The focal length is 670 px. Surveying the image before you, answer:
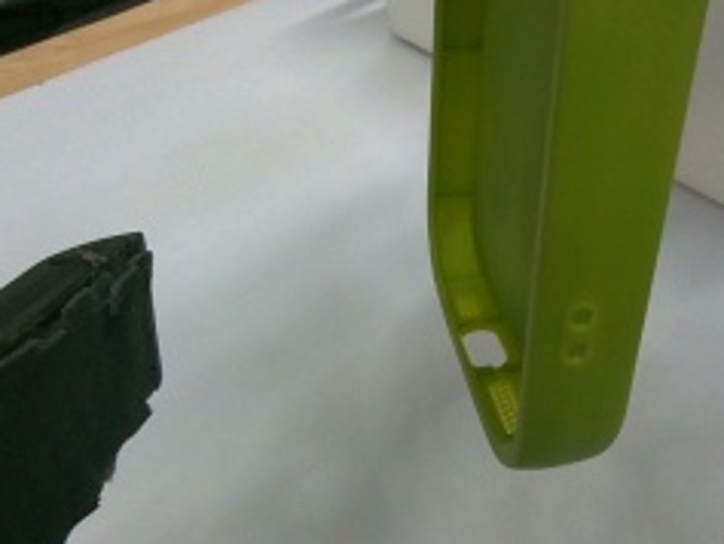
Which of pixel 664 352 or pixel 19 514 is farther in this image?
pixel 664 352

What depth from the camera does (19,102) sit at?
37.1 cm

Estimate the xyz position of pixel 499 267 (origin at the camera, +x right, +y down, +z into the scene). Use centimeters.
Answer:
(2.7, -0.1, 12.7)

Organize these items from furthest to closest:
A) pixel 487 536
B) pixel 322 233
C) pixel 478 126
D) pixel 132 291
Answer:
pixel 322 233 → pixel 487 536 → pixel 478 126 → pixel 132 291

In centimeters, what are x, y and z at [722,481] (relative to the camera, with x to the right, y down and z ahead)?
(10.6, 6.2, 18.9)

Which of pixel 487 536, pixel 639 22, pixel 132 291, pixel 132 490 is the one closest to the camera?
pixel 639 22

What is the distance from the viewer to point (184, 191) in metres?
0.305

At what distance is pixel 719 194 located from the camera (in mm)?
256

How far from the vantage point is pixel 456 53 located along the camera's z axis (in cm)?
13.4

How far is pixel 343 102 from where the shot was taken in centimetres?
34.2

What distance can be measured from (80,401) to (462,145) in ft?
0.306

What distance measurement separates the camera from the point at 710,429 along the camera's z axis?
201mm

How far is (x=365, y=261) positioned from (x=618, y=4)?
20.7 centimetres

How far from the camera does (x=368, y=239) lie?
272 millimetres

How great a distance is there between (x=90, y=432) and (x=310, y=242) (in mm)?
199

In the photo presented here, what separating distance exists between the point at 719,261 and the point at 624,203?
0.686 feet

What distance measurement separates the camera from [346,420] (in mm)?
217

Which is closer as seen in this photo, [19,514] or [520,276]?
[19,514]

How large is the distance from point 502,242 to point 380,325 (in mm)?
122

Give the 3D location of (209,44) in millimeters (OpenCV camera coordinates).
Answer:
(-90, -136, 397)

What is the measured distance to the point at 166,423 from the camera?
22.4 cm

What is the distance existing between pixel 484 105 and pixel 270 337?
0.137 metres

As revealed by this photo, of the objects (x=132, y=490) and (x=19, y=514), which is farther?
(x=132, y=490)
